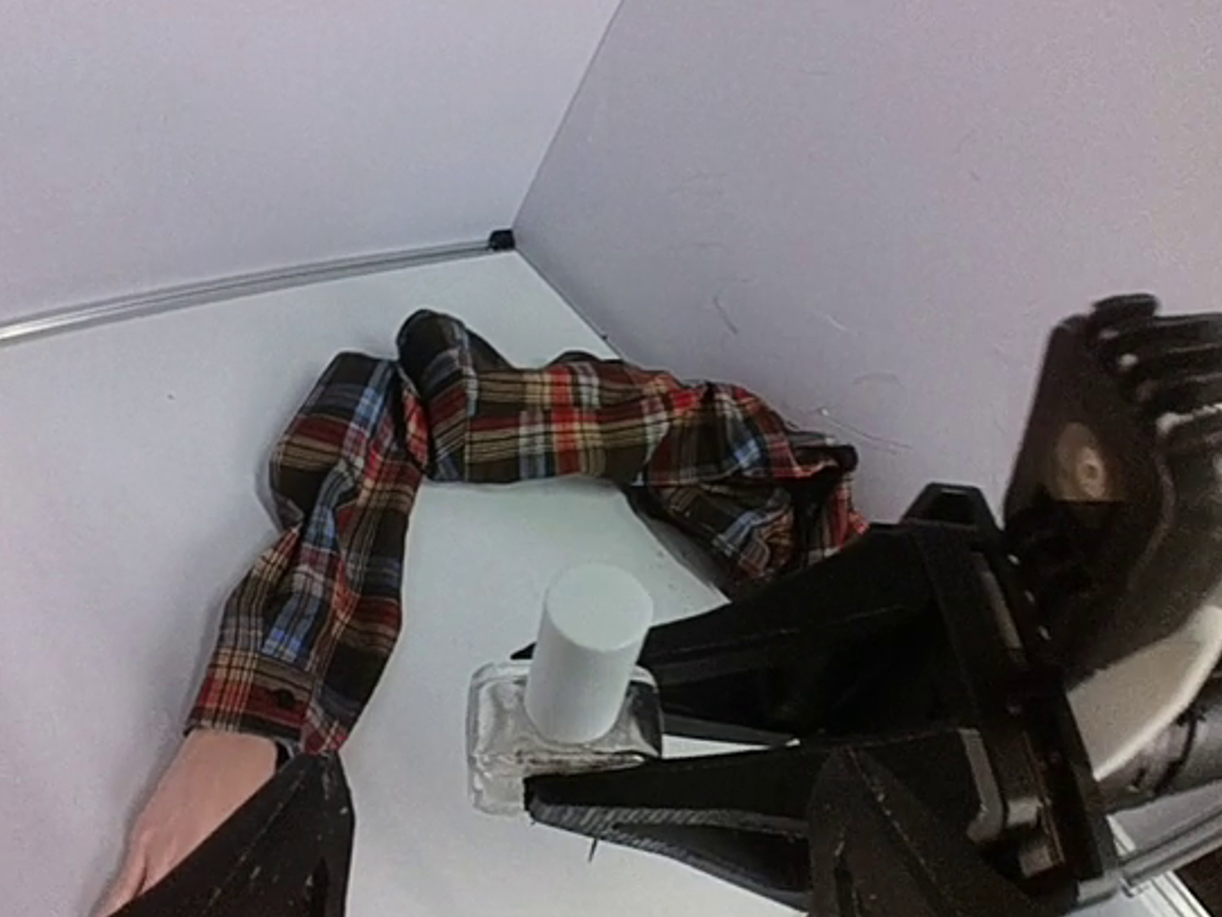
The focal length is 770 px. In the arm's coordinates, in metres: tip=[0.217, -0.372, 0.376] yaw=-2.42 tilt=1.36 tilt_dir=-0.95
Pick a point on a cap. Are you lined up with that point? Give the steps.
Cap: pixel (586, 651)
Where the gripper would land, going straight down: below the image
Gap right in the image ≈ -0.004 m
Gap up in the image ≈ 0.018 m
Image right, in the arm's axes = (cos(yaw), sin(yaw)) = (cos(-2.42), sin(-2.42)) = (-0.751, -0.661)
Image up, in the arm's axes = (-sin(yaw), cos(yaw)) = (0.661, -0.751)
Move = gap right × image right + gap up × image up = -0.004 × (-0.751, -0.661) + 0.018 × (0.661, -0.751) = (0.015, -0.011) m
New position = tip + move = (0.217, -0.372) + (0.015, -0.011) = (0.232, -0.383) m
Length of the move = √(0.015² + (-0.011)²) = 0.019 m
Lined up (within 0.02 m)? 0.019 < 0.02, so yes
